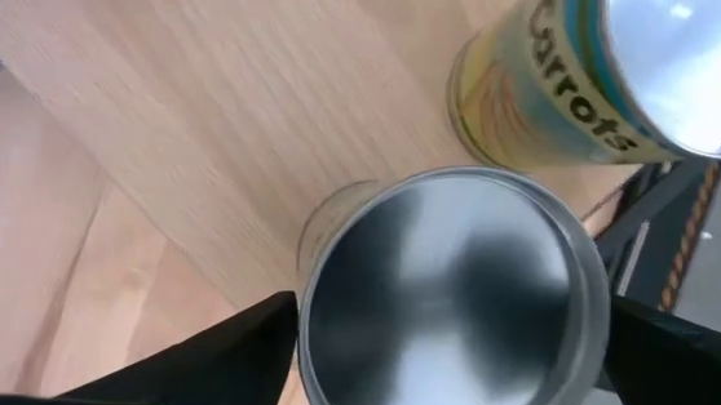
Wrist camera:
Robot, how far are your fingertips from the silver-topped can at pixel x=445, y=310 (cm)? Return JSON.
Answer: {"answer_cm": 1.0}
